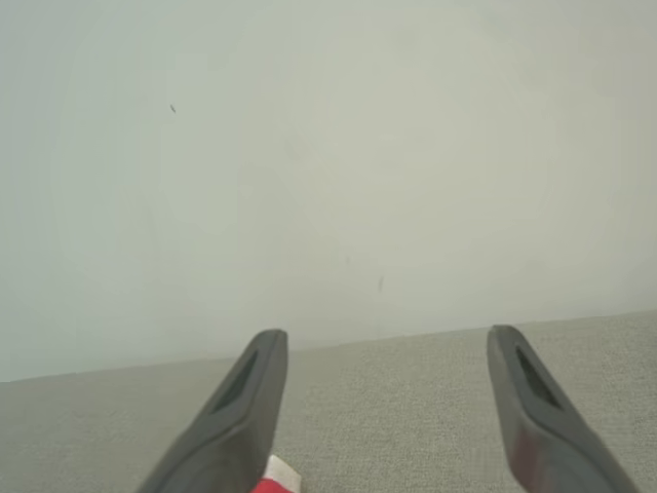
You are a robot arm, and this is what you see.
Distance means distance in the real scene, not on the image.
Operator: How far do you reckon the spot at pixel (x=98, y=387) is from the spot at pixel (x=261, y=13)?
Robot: 408 mm
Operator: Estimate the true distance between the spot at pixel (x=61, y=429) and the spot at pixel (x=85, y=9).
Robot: 455 mm
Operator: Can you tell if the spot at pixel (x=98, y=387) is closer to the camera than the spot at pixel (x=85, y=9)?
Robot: yes
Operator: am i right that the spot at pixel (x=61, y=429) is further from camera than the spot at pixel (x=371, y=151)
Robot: no
